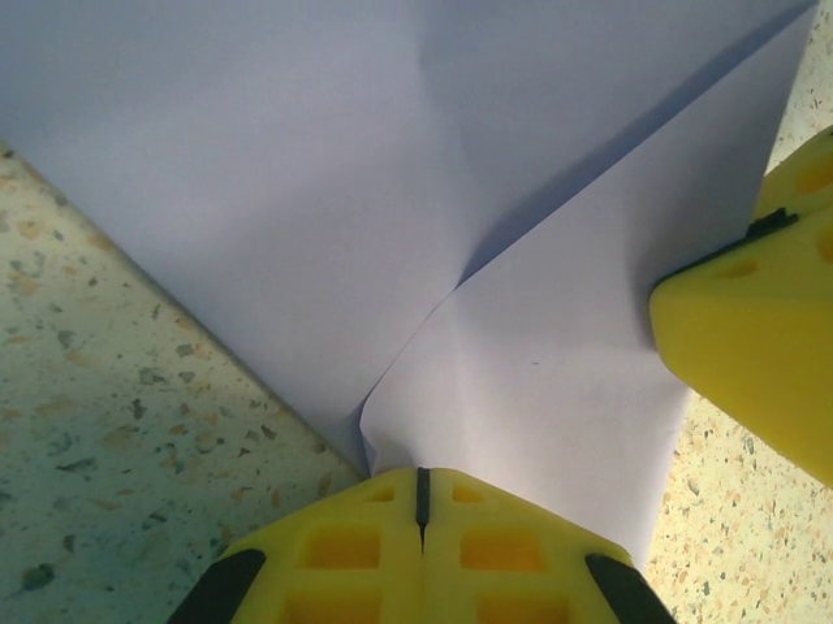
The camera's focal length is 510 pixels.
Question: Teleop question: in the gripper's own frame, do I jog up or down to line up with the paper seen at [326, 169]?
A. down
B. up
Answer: B

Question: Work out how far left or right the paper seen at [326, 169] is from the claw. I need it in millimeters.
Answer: 17 mm left.

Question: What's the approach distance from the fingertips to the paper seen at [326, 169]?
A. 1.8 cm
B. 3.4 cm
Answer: A

